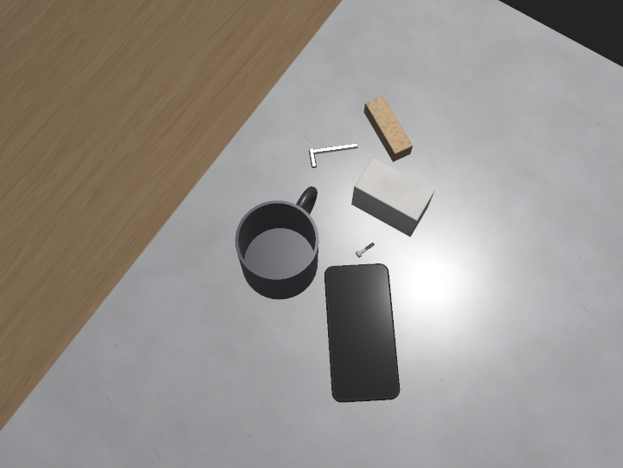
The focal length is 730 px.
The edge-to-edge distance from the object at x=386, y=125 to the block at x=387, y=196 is 30 mm.
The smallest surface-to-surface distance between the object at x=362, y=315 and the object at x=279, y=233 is 9 mm.
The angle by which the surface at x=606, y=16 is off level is 90 degrees.
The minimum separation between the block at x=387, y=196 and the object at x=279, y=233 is 39 mm.
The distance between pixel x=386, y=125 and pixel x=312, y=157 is 90 mm.
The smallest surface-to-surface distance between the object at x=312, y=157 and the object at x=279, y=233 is 52 mm.
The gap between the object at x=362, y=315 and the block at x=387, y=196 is 44 mm.
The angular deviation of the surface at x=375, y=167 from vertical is 90 degrees.
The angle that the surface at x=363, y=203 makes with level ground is 90 degrees.
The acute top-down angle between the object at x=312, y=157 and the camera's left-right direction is 9 degrees.
